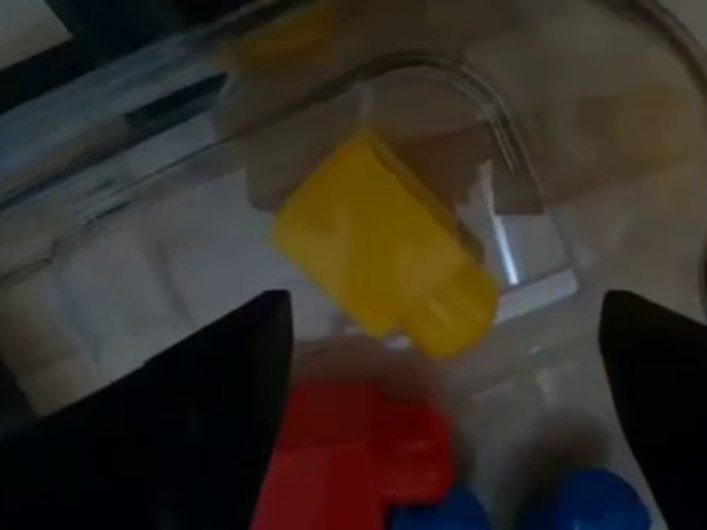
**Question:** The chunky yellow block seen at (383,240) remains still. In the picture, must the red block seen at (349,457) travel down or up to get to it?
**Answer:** up

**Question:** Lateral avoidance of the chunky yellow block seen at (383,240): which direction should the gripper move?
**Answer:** right

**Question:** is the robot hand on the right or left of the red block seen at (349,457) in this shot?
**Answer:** right

